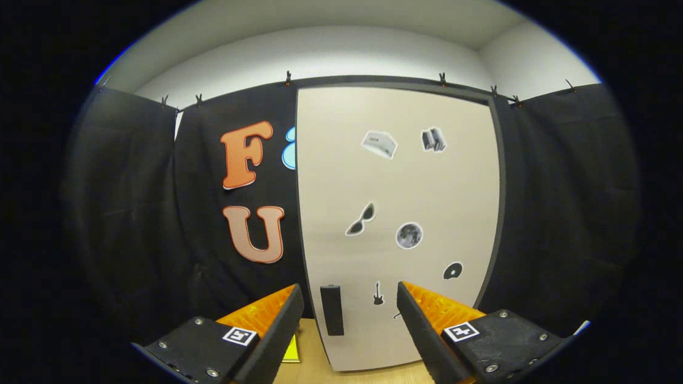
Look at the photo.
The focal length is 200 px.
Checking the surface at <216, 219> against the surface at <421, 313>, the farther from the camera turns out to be the surface at <216, 219>.
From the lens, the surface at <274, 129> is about 65.9 centimeters away.
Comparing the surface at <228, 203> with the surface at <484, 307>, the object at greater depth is the surface at <484, 307>.
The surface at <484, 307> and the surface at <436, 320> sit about 138.8 centimeters from each other.
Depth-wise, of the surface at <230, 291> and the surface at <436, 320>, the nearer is the surface at <436, 320>.
